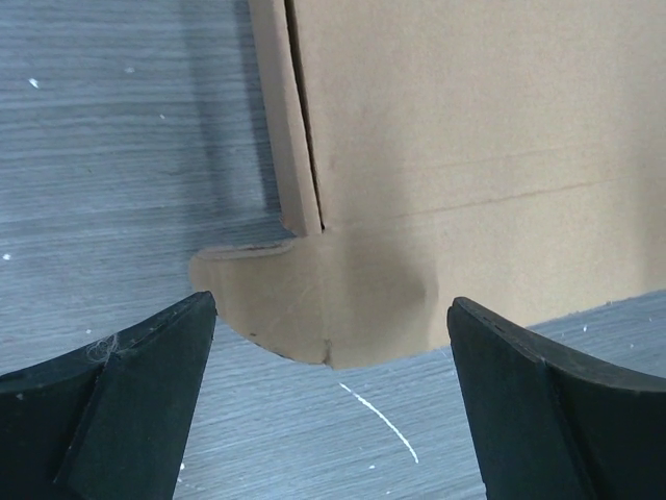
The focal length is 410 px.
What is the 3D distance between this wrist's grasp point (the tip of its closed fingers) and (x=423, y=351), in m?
0.045

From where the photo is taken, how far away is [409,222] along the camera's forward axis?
15.0 cm

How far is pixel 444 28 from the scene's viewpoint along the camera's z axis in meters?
0.144

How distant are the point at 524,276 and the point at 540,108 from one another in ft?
0.223

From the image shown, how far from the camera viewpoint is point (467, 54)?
148 mm

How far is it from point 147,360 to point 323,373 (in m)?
0.139

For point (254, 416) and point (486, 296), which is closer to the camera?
point (486, 296)

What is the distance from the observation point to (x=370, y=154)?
14.2cm

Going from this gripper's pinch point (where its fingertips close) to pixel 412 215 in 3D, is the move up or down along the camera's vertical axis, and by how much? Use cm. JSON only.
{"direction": "up", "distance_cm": 3.1}

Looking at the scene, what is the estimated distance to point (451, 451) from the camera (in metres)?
0.259

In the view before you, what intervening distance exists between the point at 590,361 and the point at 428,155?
8.9 centimetres

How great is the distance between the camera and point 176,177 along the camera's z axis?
18.5 cm

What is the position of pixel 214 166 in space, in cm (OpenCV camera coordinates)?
(-5.5, -4.0, 18.9)

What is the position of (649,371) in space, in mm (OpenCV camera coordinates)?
(237, 89, 301)

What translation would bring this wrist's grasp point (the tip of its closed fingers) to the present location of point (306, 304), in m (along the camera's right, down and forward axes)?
(-0.007, 0.002, -0.005)

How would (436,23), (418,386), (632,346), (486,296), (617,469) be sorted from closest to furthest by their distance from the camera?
(617,469)
(436,23)
(486,296)
(418,386)
(632,346)

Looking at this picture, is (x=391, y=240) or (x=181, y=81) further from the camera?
(x=181, y=81)

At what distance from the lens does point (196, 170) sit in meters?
0.187

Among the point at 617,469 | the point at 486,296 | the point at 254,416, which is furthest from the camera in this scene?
the point at 254,416

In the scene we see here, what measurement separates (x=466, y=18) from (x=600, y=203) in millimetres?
98

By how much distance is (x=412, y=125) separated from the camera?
0.477ft

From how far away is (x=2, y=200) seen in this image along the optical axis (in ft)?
0.548

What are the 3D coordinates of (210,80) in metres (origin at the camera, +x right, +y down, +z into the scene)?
(-0.055, -0.077, 0.182)

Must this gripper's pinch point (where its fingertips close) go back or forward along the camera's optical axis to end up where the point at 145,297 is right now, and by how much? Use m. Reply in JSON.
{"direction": "forward", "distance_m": 0.040}

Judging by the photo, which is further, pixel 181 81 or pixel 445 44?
pixel 181 81

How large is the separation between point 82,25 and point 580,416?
0.212 metres
